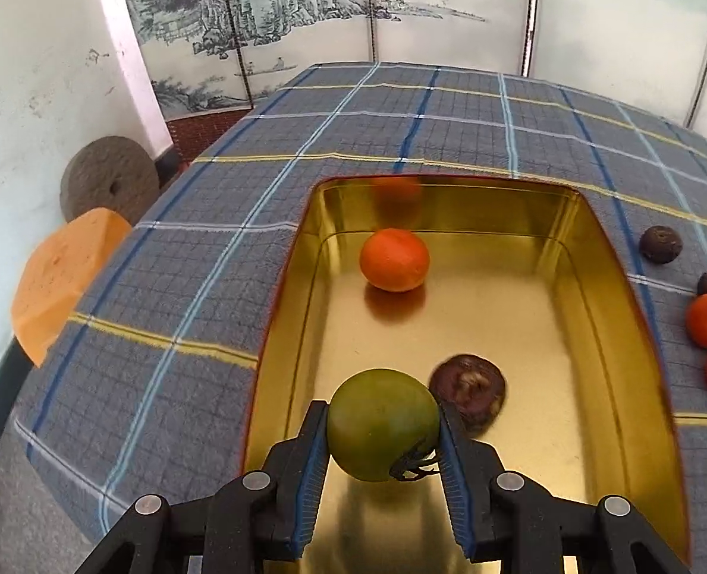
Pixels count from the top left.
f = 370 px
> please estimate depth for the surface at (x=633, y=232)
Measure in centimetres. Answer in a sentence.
Looking through the camera, the surface at (x=633, y=232) is about 24.1 centimetres away.
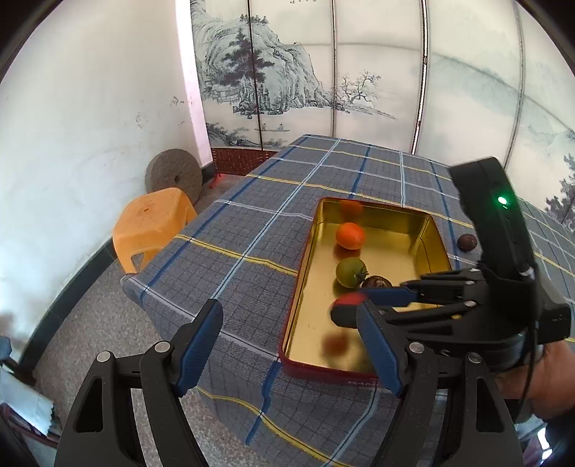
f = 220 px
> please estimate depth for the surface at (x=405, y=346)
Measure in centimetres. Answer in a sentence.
Looking through the camera, the surface at (x=405, y=346) is about 7.0 centimetres away.
